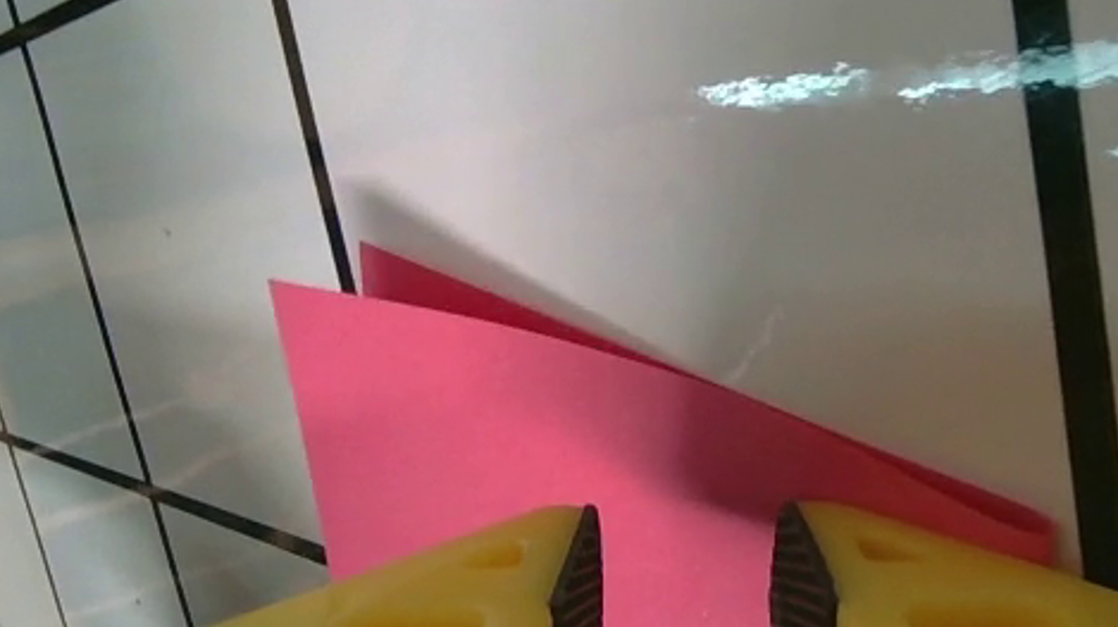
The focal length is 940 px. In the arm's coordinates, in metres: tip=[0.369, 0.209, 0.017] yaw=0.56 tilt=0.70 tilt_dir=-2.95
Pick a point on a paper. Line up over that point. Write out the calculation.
Paper: pixel (461, 413)
Going straight down, the gripper lands at: (726, 526)
Gap right in the picture ≈ -0.042 m
Gap up in the picture ≈ 0.001 m
Picture right, in the arm's axes = (cos(yaw), sin(yaw)) = (cos(0.56), sin(0.56)) = (0.847, 0.531)
Picture up, in the arm's axes = (-sin(yaw), cos(yaw)) = (-0.531, 0.847)
Move = gap right * picture right + gap up * picture up = -0.042 * (0.847, 0.531) + 0.001 * (-0.531, 0.847) = (-0.036, -0.021) m
Target = tip + move = (0.369, 0.209) + (-0.036, -0.021) = (0.333, 0.188) m
Length of the move = sqrt((-0.036)^2 + (-0.021)^2) = 0.042 m
Lined up to begin with (within 0.02 m)? 0.042 >= 0.02, so no
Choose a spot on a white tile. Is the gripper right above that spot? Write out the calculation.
White tile: pixel (168, 98)
Going straight down, the gripper lands at: (726, 526)
Gap right in the picture ≈ -0.111 m
Gap up in the picture ≈ 0.038 m
Picture right, in the arm's axes = (cos(yaw), sin(yaw)) = (cos(0.56), sin(0.56)) = (0.847, 0.531)
Picture up, in the arm's axes = (-sin(yaw), cos(yaw)) = (-0.531, 0.847)
Move = gap right * picture right + gap up * picture up = -0.111 * (0.847, 0.531) + 0.038 * (-0.531, 0.847) = (-0.114, -0.027) m
Target = tip + move = (0.369, 0.209) + (-0.114, -0.027) = (0.255, 0.182) m
Length of the move = sqrt((-0.114)^2 + (-0.027)^2) = 0.117 m
Lined up (within 0.02 m)? 0.117 >= 0.02, so no
